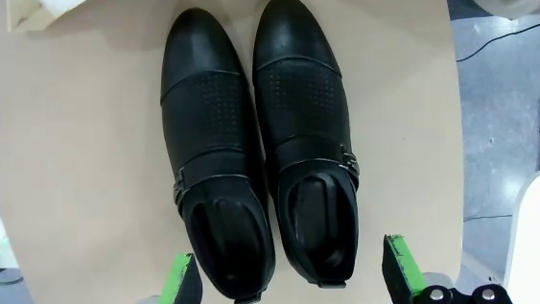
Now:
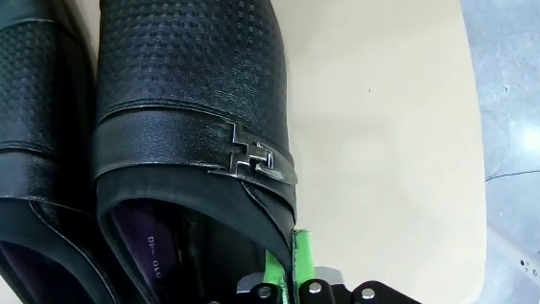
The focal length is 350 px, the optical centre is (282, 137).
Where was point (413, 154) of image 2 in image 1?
[442, 178]
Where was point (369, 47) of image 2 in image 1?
[427, 115]
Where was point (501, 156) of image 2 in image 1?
[481, 200]
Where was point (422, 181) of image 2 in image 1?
[445, 195]
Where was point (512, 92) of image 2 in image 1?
[496, 143]
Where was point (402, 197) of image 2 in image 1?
[433, 203]
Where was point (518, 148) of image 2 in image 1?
[497, 192]
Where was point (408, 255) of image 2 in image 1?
[432, 241]
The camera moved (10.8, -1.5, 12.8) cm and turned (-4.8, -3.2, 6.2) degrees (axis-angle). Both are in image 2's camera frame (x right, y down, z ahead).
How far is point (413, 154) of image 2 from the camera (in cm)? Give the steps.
Match in image 1: (442, 178)
Lens distortion: too large to triangulate
Depth by eye: about 20.0 cm
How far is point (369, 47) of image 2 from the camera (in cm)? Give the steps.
Match in image 1: (427, 115)
Lens distortion: too large to triangulate
Depth by eye: about 18.7 cm
